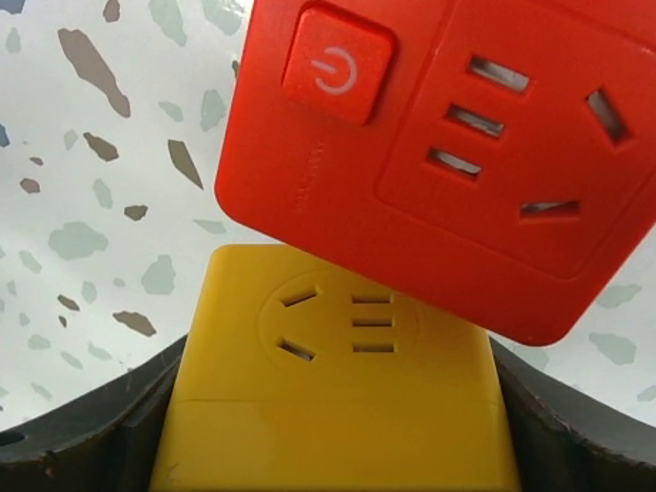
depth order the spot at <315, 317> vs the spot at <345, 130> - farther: spot at <315, 317>
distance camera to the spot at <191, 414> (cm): 9
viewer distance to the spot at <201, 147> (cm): 18
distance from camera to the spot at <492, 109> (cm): 7
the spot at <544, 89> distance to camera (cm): 7
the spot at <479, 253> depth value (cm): 8
